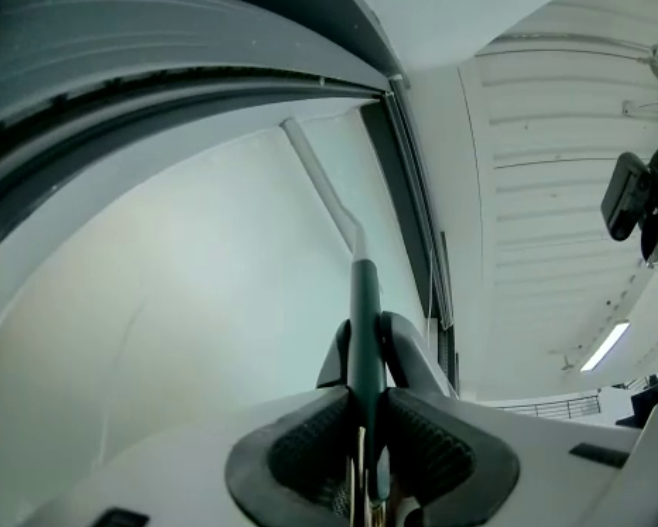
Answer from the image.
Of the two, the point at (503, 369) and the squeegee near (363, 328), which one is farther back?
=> point at (503, 369)
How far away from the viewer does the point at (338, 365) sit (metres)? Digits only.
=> 0.10
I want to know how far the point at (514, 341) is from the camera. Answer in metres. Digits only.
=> 1.91
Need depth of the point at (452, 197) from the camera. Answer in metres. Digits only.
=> 1.13
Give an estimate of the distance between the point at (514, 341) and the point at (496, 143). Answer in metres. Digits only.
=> 2.32
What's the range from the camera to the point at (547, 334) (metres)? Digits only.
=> 1.67
